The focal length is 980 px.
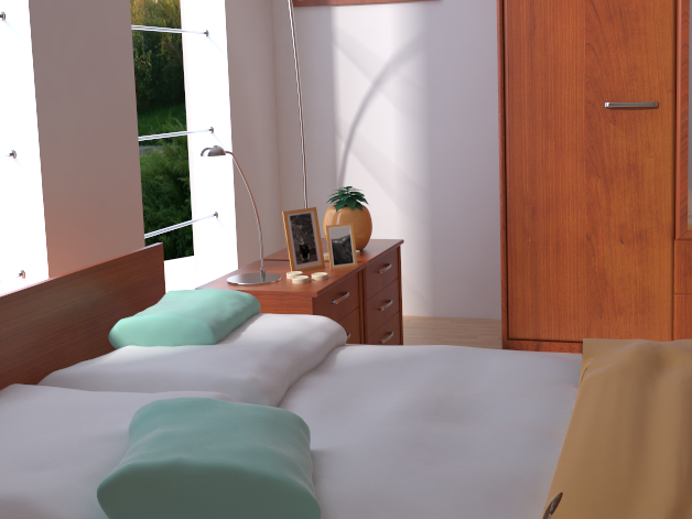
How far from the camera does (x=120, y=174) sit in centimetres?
311

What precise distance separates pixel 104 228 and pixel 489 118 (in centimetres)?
168

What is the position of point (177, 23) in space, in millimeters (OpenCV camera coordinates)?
(-1003, -1410, 5855)

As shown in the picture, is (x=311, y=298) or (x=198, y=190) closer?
(x=311, y=298)

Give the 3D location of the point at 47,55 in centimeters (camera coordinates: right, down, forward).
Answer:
(-82, -57, 274)

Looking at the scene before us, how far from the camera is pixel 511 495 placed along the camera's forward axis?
1.68m

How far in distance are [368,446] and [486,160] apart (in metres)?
2.32

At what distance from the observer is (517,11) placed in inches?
134

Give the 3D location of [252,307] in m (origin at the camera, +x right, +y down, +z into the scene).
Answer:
(-0.24, 0.13, 2.60)

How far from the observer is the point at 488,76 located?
12.9 ft

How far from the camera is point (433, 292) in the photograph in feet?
13.7

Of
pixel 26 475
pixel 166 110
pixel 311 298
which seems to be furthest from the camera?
pixel 166 110

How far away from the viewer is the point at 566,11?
3.34m

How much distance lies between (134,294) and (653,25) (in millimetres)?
1933

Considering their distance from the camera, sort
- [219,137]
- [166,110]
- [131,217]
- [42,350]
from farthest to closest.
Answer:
[166,110] → [219,137] → [131,217] → [42,350]

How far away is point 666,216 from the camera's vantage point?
336 centimetres

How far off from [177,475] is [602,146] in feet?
7.61

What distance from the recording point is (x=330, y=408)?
2.13 m

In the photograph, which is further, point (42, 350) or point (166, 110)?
point (166, 110)

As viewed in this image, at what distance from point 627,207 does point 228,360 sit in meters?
1.77

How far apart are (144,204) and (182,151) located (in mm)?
405

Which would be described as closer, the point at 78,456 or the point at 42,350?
the point at 78,456

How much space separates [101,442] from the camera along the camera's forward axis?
1.81 m
